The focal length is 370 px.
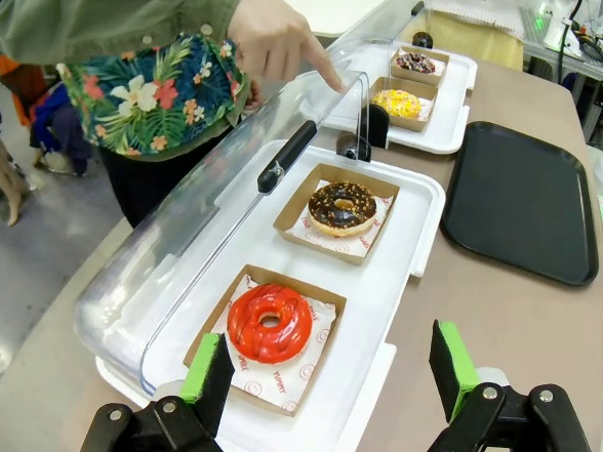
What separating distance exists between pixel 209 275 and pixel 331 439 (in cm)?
25.3

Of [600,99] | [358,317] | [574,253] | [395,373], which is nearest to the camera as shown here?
[395,373]

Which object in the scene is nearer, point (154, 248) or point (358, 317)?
point (154, 248)

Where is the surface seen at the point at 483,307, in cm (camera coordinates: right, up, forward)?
(22.6, -10.2, 41.6)

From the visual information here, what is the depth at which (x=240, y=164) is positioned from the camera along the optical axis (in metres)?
0.31

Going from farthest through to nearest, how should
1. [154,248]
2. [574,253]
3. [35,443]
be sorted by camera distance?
[35,443]
[574,253]
[154,248]

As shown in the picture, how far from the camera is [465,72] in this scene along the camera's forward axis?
82.8 cm

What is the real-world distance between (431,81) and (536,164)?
0.31 meters

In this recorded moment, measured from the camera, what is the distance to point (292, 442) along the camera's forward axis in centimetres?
32.5

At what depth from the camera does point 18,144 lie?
8.328ft

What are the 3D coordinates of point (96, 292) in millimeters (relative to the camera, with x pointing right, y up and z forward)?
(-157, -51, 253)

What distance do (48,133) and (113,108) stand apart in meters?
1.82

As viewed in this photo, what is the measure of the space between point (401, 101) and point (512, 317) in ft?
1.45

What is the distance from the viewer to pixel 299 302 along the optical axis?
0.40 m

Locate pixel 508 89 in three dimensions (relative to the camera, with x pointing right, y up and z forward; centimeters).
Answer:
(51.5, 34.0, 78.5)

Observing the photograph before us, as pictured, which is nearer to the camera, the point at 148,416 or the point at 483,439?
the point at 483,439

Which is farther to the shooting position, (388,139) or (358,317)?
(388,139)

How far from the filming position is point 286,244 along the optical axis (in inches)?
19.51

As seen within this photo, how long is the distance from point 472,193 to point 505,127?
227 millimetres

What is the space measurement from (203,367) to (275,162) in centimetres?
19.8

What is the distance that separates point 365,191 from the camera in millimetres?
523

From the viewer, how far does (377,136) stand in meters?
0.62

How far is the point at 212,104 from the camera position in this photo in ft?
2.23
